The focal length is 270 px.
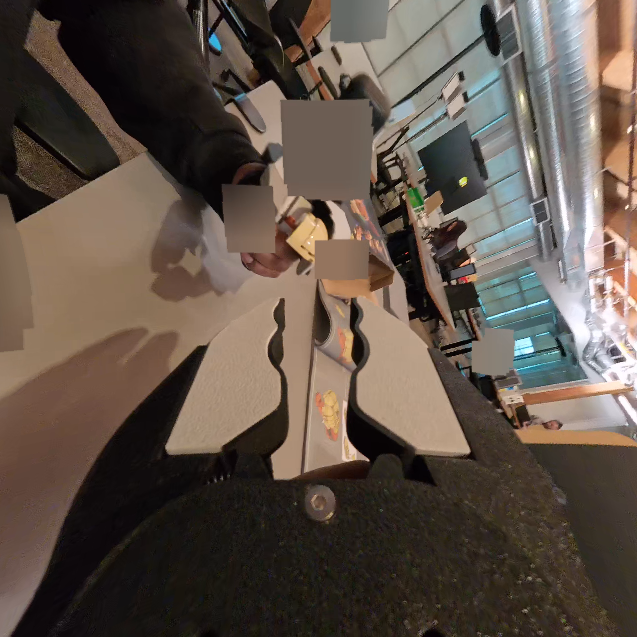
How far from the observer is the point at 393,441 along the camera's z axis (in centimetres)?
6.5

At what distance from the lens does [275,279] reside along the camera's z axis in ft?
1.32

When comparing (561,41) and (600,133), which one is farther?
(600,133)

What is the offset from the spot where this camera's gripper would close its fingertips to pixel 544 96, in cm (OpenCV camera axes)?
(326.5, -319.8, 370.9)

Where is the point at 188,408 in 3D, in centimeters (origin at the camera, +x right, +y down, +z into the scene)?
(-3.5, 2.4, 7.1)

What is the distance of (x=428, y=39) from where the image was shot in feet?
15.65

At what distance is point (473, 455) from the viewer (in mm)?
62

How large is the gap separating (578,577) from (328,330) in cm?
42.8

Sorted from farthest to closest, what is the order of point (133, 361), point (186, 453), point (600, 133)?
1. point (600, 133)
2. point (133, 361)
3. point (186, 453)

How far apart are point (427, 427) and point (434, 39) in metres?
7.14

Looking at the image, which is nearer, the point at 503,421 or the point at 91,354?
the point at 503,421

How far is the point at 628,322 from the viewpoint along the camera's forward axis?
4670mm

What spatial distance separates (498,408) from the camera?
4.12 m

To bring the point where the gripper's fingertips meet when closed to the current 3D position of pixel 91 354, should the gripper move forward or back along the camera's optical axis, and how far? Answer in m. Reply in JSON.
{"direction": "forward", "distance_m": 0.051}

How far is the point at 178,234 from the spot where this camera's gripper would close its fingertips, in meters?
0.23

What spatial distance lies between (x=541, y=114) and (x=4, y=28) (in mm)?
6101

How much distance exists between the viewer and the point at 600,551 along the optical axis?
385 millimetres

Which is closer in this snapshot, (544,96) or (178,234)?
(178,234)

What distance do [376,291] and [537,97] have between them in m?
5.53

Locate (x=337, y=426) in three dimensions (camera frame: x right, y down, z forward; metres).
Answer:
(0.028, 0.160, 0.397)

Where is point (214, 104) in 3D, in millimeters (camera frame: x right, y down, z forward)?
(-105, -215, 269)

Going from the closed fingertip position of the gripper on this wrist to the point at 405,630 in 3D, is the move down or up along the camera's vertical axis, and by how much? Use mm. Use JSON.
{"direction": "down", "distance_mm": 52}

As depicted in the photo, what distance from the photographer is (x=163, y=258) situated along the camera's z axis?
0.27 m

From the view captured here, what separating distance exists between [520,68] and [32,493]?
7055 mm

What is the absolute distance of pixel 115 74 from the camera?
24.9 centimetres

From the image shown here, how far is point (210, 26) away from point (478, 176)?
4766mm

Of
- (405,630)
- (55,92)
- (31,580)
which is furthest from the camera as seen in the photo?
(55,92)
